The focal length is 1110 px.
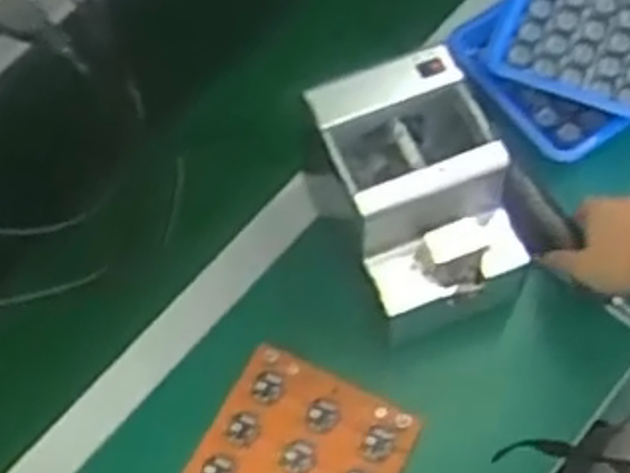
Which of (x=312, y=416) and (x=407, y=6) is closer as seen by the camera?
(x=312, y=416)

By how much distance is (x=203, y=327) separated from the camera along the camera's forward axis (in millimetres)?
981

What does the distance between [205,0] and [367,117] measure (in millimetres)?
423

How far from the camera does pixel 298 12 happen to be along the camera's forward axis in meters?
1.307

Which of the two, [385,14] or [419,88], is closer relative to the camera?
[419,88]

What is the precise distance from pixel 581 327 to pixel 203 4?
1.840 ft

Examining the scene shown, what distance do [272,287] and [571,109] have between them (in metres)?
0.324

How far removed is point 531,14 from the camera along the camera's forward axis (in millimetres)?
1042

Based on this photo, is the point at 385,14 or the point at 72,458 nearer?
the point at 72,458

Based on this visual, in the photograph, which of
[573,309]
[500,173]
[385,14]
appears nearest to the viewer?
[500,173]

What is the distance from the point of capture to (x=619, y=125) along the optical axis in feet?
3.312

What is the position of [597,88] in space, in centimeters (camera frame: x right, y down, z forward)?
(26.2, -13.7, 102.8)

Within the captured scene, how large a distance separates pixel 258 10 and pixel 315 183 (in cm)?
35.4

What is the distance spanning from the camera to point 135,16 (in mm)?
1261

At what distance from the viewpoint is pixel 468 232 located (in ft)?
2.925

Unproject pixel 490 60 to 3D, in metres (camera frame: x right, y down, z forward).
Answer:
(0.164, -0.164, 1.039)

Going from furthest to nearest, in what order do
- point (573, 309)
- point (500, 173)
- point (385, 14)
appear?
point (385, 14) > point (573, 309) > point (500, 173)

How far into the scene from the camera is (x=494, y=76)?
1.033m

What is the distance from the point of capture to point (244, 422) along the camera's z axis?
89.2 centimetres

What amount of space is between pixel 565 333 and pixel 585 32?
0.289 metres

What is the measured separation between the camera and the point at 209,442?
88.8 cm

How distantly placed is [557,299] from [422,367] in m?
0.132

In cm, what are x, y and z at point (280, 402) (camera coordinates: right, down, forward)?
(-2.9, 13.7, 91.2)
